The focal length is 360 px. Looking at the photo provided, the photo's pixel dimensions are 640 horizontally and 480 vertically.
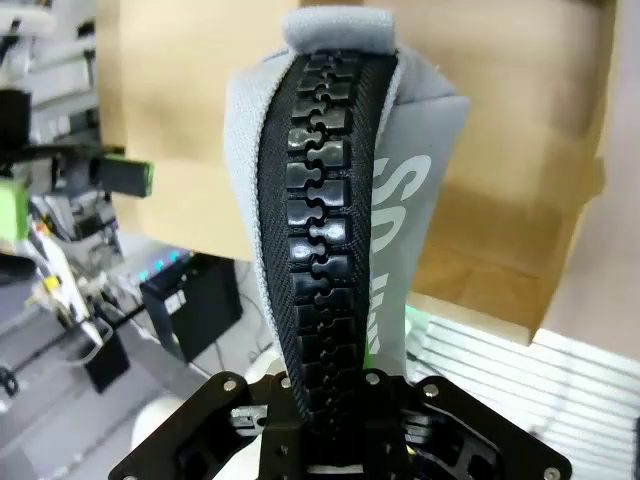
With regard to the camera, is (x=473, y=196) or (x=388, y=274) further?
(x=473, y=196)

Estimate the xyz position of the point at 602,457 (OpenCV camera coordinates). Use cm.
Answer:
(53.2, 39.5, 45.3)

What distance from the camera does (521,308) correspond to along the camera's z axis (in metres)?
0.24

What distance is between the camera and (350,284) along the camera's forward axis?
7.9 centimetres

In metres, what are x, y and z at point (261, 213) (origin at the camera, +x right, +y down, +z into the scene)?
(-0.013, -0.007, 0.078)

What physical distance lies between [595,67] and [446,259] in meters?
0.20

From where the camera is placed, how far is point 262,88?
81mm

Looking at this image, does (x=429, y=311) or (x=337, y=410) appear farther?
(x=429, y=311)

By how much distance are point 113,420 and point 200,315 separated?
1954mm

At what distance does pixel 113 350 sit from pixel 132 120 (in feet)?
7.21

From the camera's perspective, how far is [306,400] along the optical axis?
0.288 feet

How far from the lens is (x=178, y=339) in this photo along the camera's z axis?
1.79 meters

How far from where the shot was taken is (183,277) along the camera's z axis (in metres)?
1.85

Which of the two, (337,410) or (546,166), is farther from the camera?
(546,166)

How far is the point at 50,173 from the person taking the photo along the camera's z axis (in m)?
0.19

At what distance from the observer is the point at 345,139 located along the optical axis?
7.3 cm

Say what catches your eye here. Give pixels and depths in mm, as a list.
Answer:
- case [335, 200]: 74 mm
- box [500, 150]: 246 mm

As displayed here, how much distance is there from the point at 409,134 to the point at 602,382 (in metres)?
0.55
